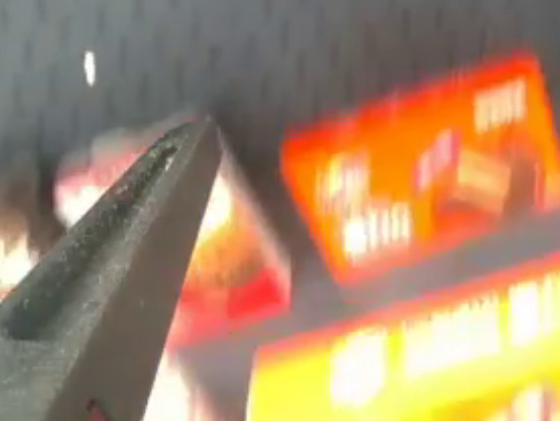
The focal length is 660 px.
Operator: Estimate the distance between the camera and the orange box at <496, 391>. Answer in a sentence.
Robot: The camera is 23.2 centimeters from the orange box at <496, 391>.
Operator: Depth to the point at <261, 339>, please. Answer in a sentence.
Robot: It's 45.0 centimeters away.
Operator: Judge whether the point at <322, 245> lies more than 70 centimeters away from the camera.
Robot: No.
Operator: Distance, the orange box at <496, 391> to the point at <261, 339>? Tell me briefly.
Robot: 23.6 centimeters
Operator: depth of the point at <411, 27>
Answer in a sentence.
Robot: Its depth is about 42.1 centimeters.
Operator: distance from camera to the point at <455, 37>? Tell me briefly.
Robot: About 42.2 centimeters from the camera.
